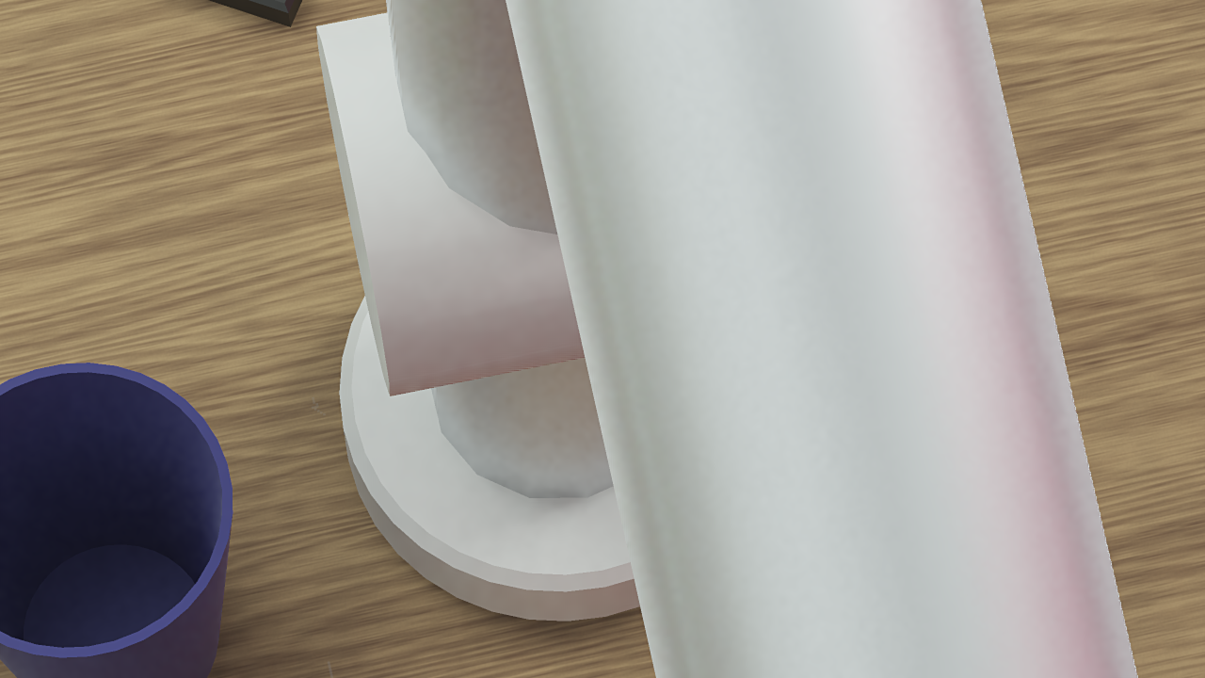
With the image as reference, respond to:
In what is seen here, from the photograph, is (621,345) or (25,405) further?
(25,405)

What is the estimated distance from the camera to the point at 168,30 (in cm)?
140.9

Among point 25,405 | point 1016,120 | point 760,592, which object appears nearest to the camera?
point 760,592

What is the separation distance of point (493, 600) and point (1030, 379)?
0.629 metres

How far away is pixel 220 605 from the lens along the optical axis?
4.177ft

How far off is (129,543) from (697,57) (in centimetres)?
67.1

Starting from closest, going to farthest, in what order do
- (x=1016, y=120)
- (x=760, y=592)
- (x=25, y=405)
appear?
(x=760, y=592)
(x=25, y=405)
(x=1016, y=120)

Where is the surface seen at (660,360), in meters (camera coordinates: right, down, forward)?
(0.009, 0.003, 0.697)

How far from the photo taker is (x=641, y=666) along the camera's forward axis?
132.1 cm

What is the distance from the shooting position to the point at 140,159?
139.0 centimetres

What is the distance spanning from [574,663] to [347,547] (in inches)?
3.18

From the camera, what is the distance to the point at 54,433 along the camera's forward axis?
4.161 feet

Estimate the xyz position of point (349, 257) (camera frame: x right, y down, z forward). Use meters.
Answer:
(-0.081, -0.026, 1.376)

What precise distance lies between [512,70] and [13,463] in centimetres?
27.6

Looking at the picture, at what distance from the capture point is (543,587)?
129.8 cm

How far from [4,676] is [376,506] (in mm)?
127

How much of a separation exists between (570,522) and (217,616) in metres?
0.112

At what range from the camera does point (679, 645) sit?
2.304 feet

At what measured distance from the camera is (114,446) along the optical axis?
1278 millimetres

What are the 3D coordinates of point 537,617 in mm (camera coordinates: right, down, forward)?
(-20, 86, 1321)

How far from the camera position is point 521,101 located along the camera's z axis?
3.535ft
